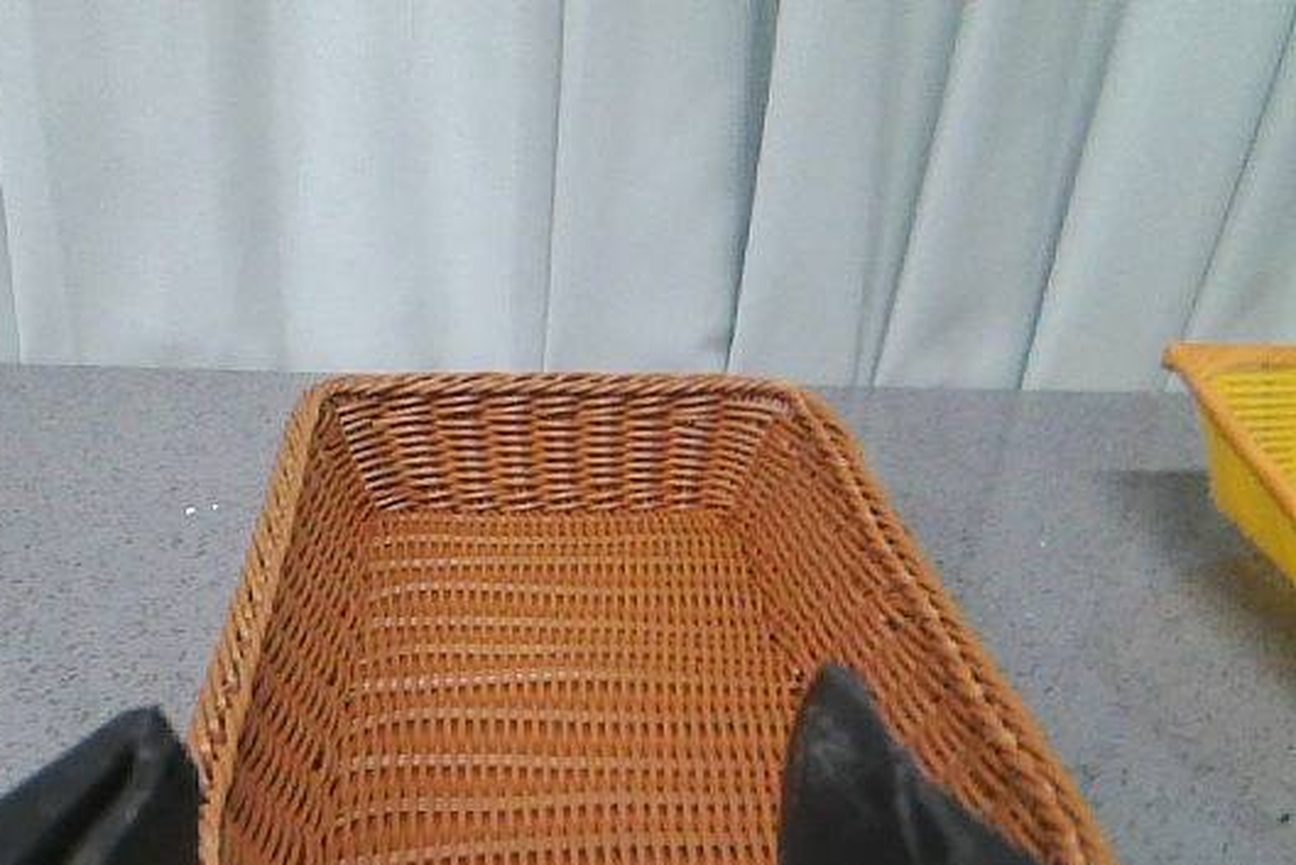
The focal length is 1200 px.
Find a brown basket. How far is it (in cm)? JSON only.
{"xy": [586, 665], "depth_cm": 46.7}
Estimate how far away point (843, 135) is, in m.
0.669
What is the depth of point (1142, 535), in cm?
60.3
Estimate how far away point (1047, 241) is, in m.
0.731
